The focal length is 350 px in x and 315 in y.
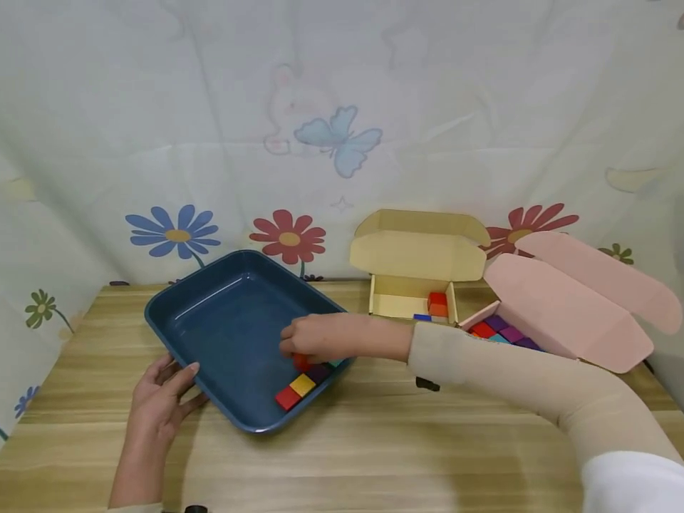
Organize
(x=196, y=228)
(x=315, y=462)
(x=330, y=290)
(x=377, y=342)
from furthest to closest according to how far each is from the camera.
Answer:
(x=330, y=290) → (x=196, y=228) → (x=315, y=462) → (x=377, y=342)

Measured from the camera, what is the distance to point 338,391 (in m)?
0.557

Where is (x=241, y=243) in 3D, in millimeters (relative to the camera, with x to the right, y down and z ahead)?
(-201, -28, 692)

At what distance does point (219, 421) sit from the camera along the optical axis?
20.24 inches

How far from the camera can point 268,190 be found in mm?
589

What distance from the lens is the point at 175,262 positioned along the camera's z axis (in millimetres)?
690

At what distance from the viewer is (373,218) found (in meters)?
0.618

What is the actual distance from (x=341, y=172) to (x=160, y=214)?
0.316 m

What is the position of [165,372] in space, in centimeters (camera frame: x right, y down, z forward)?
(-27.6, 20.1, 53.0)

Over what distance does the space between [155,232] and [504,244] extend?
0.639 metres

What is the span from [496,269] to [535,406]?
31.6cm

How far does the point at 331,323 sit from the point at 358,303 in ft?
0.860

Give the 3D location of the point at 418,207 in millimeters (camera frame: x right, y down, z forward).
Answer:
(130, -92, 601)

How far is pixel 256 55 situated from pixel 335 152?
171 mm

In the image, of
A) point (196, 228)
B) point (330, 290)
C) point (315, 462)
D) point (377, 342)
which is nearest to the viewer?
point (377, 342)

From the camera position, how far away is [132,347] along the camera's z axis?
0.614 metres

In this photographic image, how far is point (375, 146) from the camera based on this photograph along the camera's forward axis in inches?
20.34

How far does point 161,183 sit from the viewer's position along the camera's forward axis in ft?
1.757

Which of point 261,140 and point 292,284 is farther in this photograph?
point 292,284

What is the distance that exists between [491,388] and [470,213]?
331mm

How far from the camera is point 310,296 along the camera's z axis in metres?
0.636

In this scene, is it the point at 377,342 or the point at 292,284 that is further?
the point at 292,284
